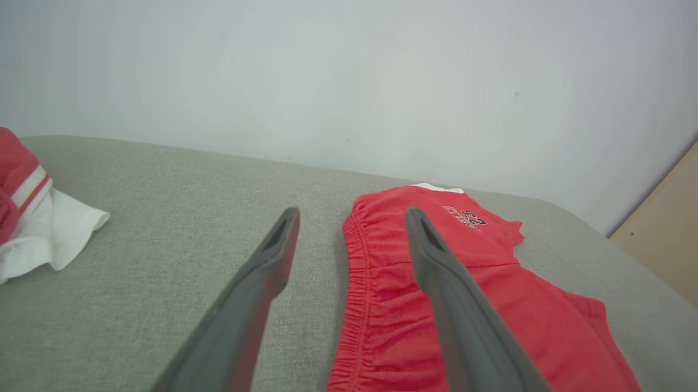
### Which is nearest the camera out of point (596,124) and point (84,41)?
point (84,41)

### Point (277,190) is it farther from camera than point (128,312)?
yes

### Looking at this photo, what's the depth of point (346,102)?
544 mm

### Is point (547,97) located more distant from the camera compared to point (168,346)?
yes

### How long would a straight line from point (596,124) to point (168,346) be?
1046 mm

